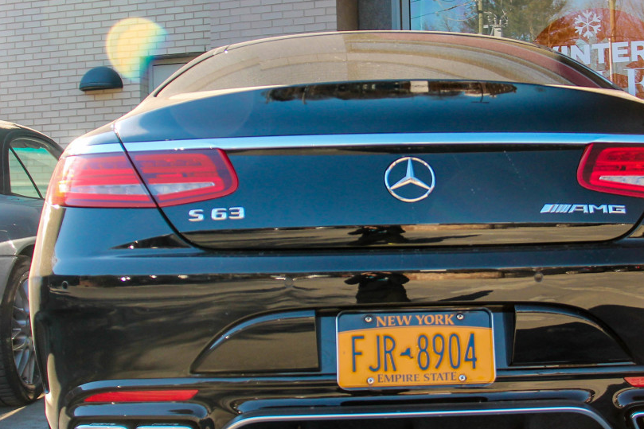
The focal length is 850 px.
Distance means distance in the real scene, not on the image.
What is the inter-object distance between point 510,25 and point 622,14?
109 cm

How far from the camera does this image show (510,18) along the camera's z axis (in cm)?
844

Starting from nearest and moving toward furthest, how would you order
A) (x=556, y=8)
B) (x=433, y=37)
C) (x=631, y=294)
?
(x=631, y=294) → (x=433, y=37) → (x=556, y=8)

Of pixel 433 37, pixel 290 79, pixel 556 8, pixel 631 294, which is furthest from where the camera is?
pixel 556 8

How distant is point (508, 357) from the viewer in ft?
6.08

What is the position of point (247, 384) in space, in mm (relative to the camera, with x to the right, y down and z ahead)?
(-164, 375, 1878)

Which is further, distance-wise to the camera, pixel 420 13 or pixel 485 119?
pixel 420 13

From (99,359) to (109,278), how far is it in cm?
18

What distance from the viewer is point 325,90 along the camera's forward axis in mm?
2095

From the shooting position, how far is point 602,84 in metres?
2.49

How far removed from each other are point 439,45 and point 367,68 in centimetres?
45

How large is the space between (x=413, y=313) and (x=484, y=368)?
0.20m

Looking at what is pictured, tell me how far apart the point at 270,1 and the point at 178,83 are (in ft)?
19.7

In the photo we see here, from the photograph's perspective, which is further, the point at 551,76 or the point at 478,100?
the point at 551,76

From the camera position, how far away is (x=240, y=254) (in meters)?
1.92

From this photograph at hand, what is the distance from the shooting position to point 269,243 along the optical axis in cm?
191

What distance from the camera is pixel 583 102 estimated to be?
203 centimetres

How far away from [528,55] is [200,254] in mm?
1325

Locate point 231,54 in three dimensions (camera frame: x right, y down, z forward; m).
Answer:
(-0.30, -0.53, 2.84)

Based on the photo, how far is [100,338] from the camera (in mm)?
1946

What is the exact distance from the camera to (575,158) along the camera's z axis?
1.93 m

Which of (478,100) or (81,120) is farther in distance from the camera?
(81,120)

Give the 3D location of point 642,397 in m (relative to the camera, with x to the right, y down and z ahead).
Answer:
(0.72, 0.41, 1.85)
